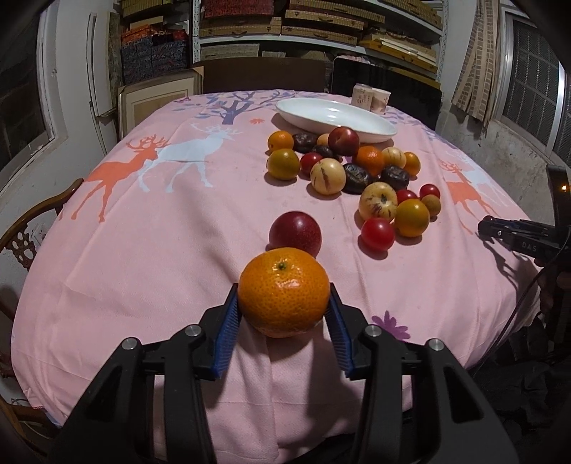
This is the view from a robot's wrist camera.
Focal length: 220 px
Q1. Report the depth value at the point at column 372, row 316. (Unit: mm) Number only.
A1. 129

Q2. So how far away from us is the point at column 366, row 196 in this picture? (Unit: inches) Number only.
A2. 7.6

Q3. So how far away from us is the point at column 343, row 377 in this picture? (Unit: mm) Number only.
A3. 101

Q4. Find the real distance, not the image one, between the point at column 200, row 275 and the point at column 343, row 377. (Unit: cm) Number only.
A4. 11.6

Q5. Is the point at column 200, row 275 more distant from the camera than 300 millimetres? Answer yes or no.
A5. No.

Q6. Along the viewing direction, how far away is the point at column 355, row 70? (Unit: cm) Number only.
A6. 110.6

